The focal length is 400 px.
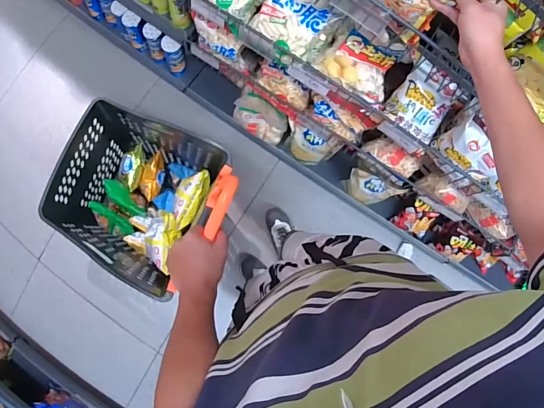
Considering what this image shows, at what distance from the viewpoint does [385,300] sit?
38.7cm

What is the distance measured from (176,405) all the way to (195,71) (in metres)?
1.213

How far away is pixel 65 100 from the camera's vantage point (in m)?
1.496

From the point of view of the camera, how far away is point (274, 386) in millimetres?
325

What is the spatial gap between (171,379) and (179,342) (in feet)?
0.234

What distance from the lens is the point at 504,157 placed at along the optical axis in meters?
0.415

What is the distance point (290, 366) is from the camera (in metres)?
0.347

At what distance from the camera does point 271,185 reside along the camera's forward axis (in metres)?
1.616

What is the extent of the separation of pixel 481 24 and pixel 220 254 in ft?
1.707

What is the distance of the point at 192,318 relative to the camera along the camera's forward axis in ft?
1.799

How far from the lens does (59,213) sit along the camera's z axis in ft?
3.437

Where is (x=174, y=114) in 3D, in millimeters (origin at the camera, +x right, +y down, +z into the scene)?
(-403, -352, 1559)

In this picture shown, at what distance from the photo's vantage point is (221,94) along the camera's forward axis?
1.358 metres

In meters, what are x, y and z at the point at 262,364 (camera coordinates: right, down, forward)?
(-0.014, 0.157, 0.372)

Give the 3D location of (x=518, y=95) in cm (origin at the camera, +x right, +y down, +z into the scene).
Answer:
(29.4, -12.9, 40.2)
